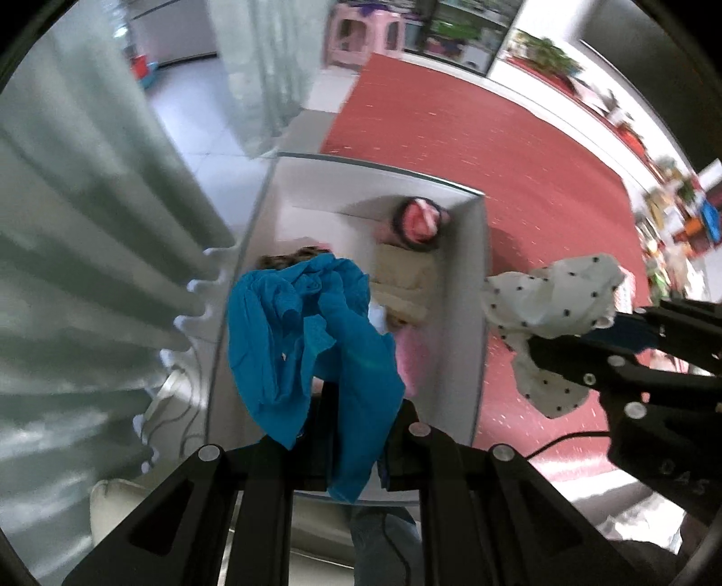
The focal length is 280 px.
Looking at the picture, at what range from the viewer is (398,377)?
0.08 metres

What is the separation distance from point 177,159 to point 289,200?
385 mm

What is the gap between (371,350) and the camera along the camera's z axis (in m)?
0.08

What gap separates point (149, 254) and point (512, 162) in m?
0.77

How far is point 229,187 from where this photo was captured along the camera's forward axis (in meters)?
0.93

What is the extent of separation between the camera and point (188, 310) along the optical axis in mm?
734

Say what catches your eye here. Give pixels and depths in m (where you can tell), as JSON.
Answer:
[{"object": "open white box", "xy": [479, 316]}, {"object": "crumpled blue cloth", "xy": [312, 343], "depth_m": 0.074}]

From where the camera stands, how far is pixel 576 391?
8.9cm

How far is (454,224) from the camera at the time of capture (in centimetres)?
29.5

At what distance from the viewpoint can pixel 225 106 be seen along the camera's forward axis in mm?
1039

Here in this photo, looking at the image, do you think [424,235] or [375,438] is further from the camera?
[424,235]

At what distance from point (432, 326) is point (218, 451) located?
10.35 inches

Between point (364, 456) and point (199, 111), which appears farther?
point (199, 111)

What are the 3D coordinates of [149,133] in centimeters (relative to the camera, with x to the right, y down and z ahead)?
(-38.4, -32.7, 33.1)

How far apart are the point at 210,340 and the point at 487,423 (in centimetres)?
81.0

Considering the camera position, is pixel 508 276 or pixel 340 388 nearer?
pixel 340 388

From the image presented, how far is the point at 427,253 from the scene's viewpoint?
0.28 m

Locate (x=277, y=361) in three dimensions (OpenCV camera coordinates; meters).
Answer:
(-0.021, 0.015, 0.074)
